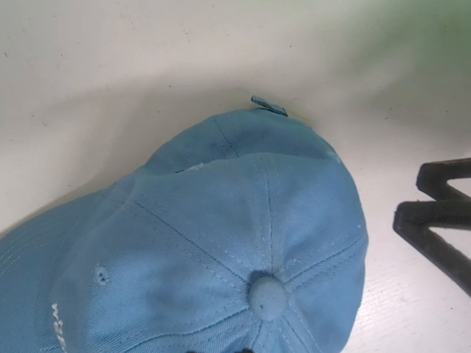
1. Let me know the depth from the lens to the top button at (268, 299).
The camera is 135 mm from the top button at (268, 299).
